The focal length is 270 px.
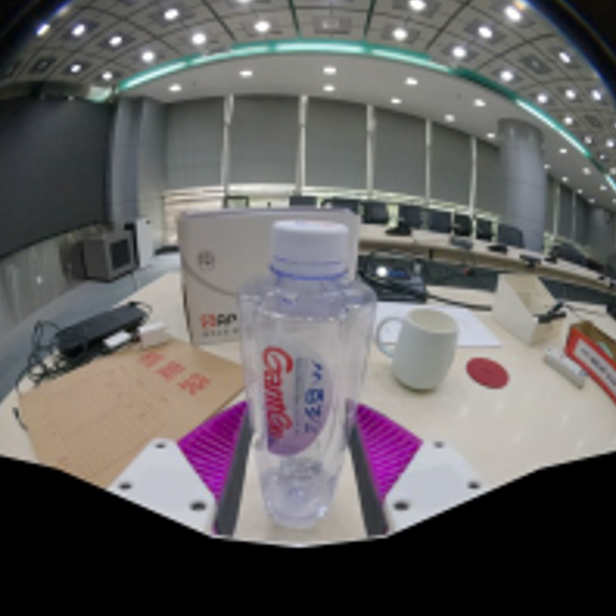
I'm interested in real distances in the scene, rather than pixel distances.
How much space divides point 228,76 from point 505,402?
4770 mm

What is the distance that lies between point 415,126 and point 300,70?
285.6cm

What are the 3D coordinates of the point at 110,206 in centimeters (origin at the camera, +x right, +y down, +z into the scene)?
(-310.0, -157.2, 319.5)

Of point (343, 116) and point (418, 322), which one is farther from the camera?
point (343, 116)

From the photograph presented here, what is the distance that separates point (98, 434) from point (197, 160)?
530.6 cm

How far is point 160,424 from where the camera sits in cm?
26.6

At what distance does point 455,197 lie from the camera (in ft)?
16.693

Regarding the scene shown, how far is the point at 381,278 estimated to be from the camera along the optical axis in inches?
27.88

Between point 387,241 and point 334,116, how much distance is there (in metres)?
4.069

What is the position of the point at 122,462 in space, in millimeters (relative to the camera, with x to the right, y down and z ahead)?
(-195, 167, 200)

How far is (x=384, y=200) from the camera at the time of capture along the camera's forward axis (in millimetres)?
5023

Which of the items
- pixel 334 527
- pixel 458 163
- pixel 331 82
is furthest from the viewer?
pixel 458 163

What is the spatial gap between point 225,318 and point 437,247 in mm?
1741

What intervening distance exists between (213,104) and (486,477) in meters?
5.780

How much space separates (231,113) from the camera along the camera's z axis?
13.053 ft

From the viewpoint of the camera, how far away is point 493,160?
4715mm

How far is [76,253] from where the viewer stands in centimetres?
283.7

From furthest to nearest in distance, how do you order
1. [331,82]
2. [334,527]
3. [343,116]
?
1. [343,116]
2. [331,82]
3. [334,527]

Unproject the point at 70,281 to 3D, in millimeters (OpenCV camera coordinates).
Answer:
(-3468, -355, 2774)

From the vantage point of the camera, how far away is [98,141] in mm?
2517

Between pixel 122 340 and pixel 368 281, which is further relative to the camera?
pixel 368 281

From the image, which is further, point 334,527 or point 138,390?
point 138,390

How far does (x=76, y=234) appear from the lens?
271.7cm
